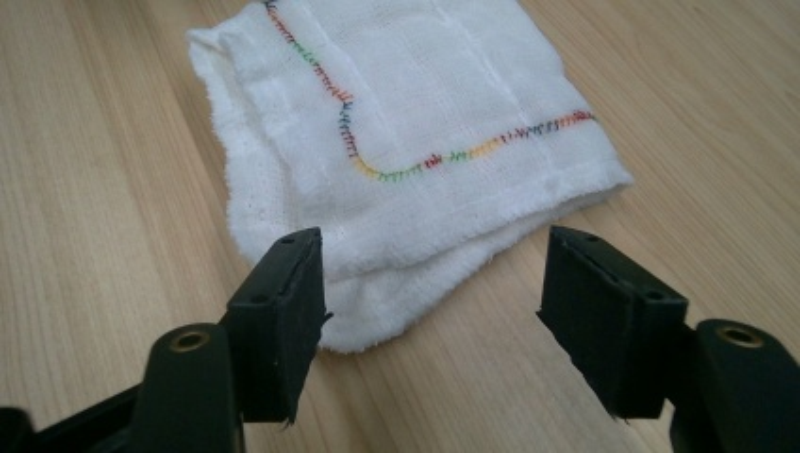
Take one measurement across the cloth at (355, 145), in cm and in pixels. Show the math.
Physical span ≈ 14.2 cm
Edge pixels: (229, 222), (541, 34)
Span in pixels = √((541 - 229)² + (222 - 34)²) = 364 px
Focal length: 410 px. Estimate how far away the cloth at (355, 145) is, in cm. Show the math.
Distance = focal length · physical span / span in pixels = 410 · 14.2 / 364 = 16.0 cm
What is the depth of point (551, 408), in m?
0.139
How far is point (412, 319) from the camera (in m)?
0.144
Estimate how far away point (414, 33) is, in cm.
16.2
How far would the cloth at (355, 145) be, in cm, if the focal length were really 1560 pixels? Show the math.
Distance = focal length · physical span / span in pixels = 1560 · 14.2 / 364 = 60.9 cm
